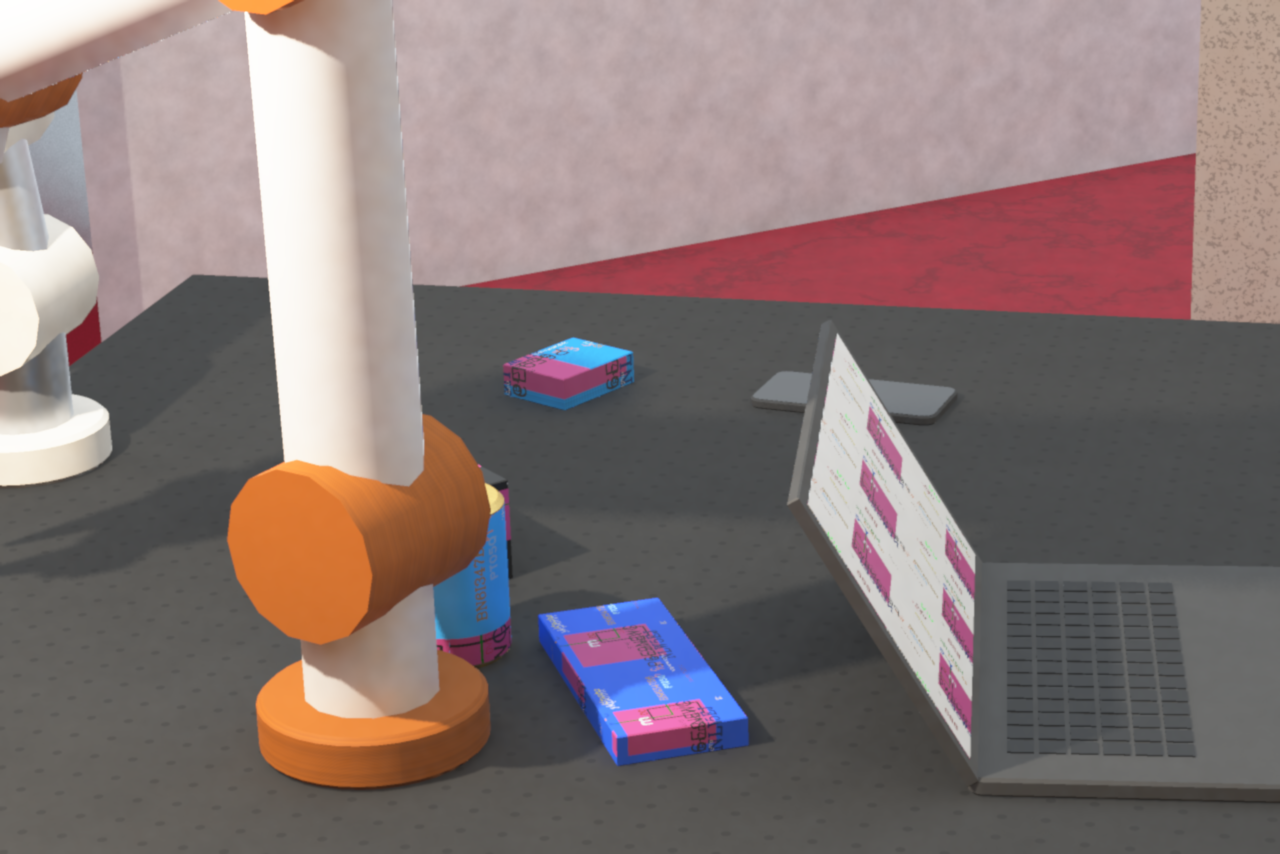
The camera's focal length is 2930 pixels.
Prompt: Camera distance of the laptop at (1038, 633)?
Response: approximately 191 cm

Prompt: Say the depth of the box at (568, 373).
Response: approximately 240 cm

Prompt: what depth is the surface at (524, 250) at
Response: approximately 500 cm

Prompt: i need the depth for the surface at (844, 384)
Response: approximately 192 cm

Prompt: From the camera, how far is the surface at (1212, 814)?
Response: approximately 170 cm

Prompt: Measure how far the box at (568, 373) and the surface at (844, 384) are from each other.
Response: approximately 51 cm

